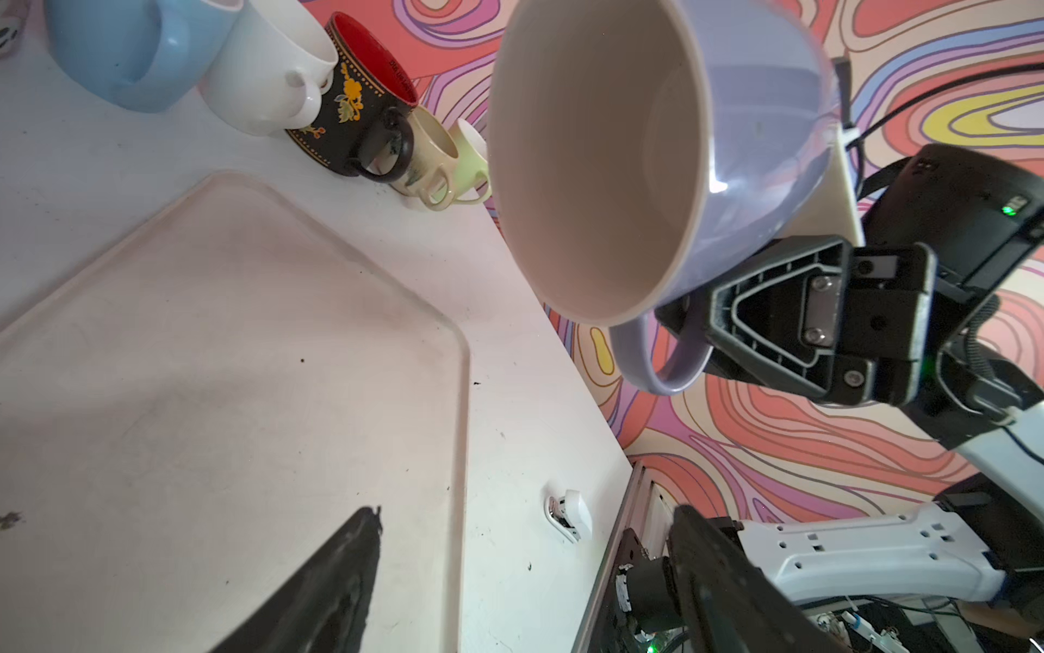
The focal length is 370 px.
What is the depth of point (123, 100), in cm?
25.5
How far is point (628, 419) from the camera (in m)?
0.726
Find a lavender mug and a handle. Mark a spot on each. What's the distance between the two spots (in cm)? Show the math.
Lavender mug: pixel (719, 116), depth ~ 7.3 cm
Handle: pixel (632, 336), depth ~ 12.1 cm
Gap across the image ~ 4.3 cm
Depth gap = 12.1 - 7.3 = 4.8 cm
Total distance = sqrt(gap across the image**2 + depth gap**2) = sqrt(4.3**2 + 4.8**2) = 6.4 cm
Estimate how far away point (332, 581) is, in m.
0.073
